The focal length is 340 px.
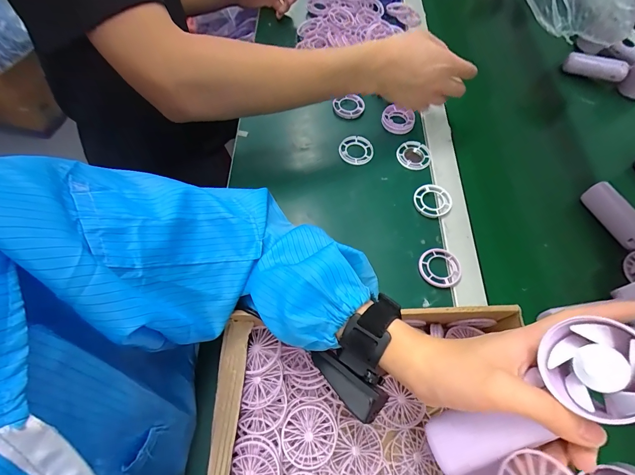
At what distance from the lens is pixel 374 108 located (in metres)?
0.586

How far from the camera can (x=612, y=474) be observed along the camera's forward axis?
242 mm

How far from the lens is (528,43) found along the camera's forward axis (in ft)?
4.368

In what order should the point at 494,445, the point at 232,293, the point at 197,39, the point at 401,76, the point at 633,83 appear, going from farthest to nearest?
the point at 633,83 → the point at 401,76 → the point at 197,39 → the point at 232,293 → the point at 494,445

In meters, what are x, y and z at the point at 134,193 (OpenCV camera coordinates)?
(-0.141, -0.034, 0.259)

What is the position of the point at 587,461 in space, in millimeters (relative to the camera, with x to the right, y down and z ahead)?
(153, 126, 189)

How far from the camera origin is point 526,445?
21.0 cm

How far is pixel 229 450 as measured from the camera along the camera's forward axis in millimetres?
281

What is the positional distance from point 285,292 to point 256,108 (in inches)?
10.17

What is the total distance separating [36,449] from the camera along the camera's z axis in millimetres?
150

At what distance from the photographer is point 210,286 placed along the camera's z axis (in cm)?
29.0

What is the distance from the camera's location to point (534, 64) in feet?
4.461

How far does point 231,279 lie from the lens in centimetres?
29.7

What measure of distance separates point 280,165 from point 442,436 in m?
0.410

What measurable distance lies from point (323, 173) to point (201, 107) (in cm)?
21.5

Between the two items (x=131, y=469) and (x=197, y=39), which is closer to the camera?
(x=131, y=469)

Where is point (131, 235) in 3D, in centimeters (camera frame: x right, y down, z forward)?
(-12.9, -0.1, 23.2)

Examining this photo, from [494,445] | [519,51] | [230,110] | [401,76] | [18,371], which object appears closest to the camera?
[18,371]

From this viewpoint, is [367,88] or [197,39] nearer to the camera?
[197,39]

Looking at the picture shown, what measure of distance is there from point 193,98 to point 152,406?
0.300 m

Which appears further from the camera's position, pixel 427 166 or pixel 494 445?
pixel 427 166

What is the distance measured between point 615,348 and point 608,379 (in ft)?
0.060

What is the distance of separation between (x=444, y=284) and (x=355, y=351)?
20.2cm
